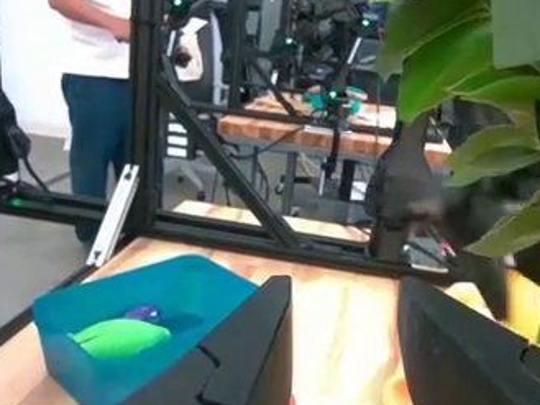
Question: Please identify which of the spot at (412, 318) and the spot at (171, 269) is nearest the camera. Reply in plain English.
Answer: Comparing how far the spot at (412, 318) and the spot at (171, 269) are from the camera, the nearer is the spot at (412, 318).

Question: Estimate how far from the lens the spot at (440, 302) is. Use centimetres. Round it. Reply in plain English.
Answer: The distance from the camera to the spot at (440, 302) is 9 centimeters.

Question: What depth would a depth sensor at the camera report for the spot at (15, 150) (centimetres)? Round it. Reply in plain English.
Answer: The depth of the spot at (15, 150) is 83 centimeters.

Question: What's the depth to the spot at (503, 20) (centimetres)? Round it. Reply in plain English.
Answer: From the viewpoint of this photo, the spot at (503, 20) is 9 centimeters away.

